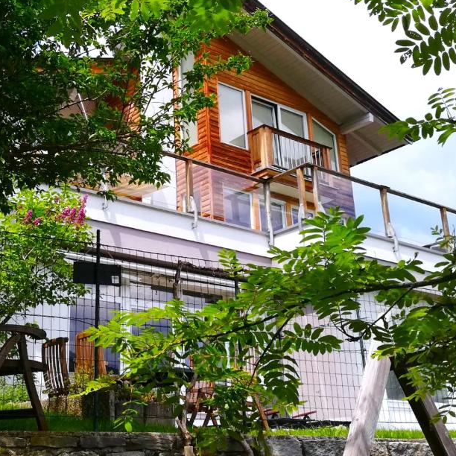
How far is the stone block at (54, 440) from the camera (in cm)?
518.0
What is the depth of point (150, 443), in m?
5.617
